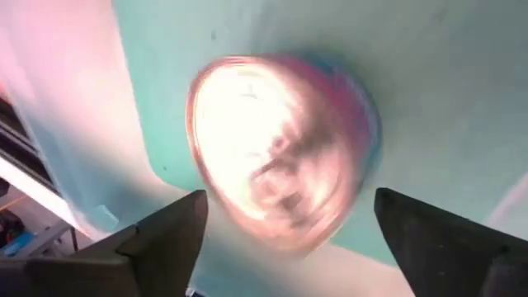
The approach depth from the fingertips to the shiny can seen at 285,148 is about 1.9cm.
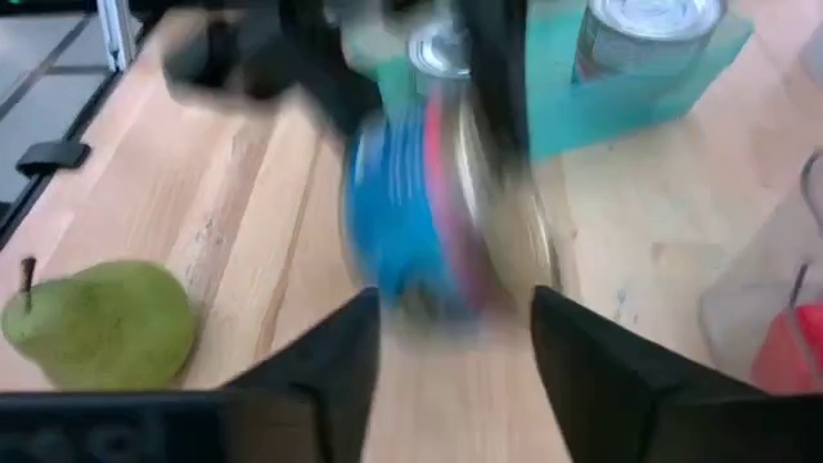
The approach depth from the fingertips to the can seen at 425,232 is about 2.1cm.
